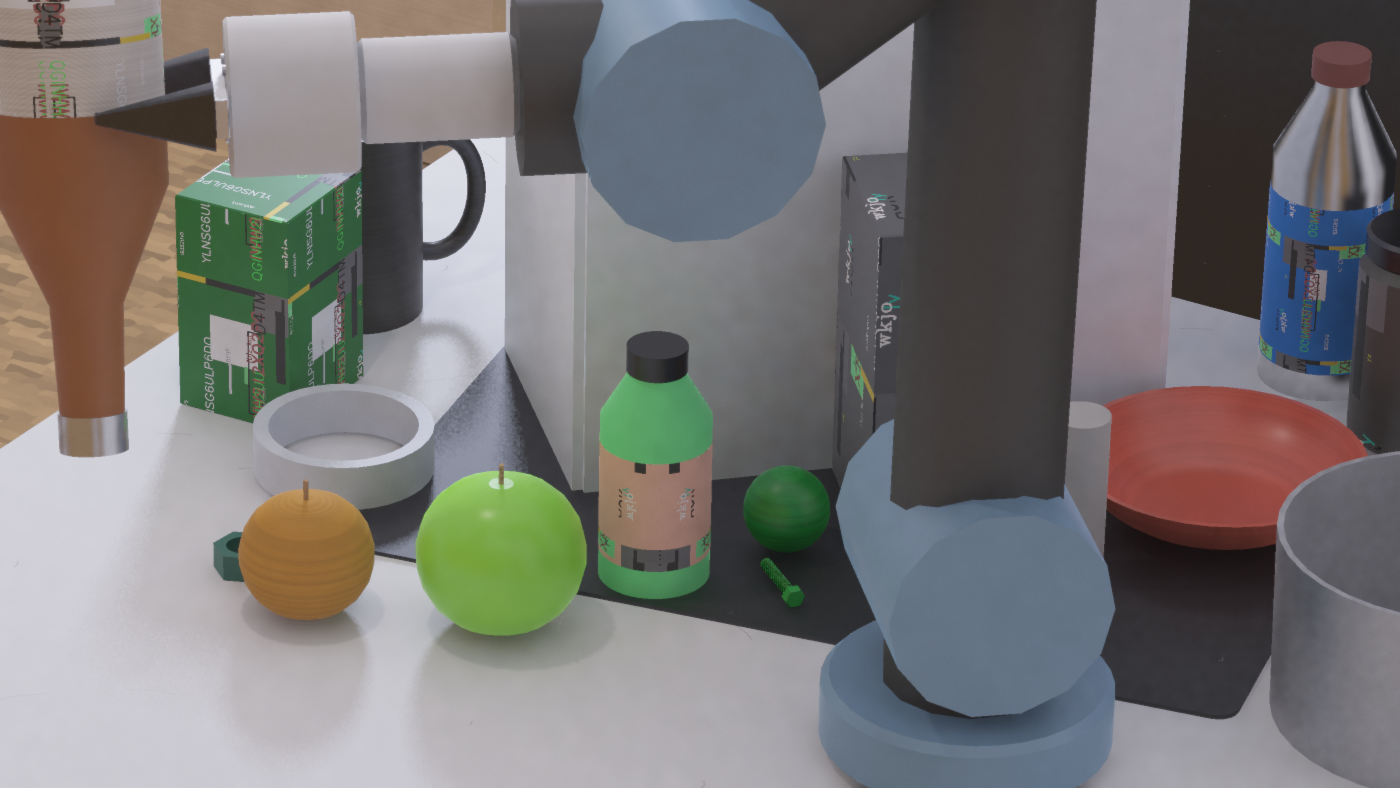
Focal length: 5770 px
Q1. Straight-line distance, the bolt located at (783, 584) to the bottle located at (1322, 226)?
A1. 0.37 m

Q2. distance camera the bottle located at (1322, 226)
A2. 2.96 m

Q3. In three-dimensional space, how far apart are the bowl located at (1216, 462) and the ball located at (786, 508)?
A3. 0.25 m

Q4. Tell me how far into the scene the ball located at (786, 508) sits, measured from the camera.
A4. 2.82 m

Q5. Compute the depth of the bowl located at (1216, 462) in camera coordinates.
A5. 2.92 m

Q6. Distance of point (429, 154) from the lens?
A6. 5.06 m

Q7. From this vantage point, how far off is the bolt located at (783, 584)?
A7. 2.80 m

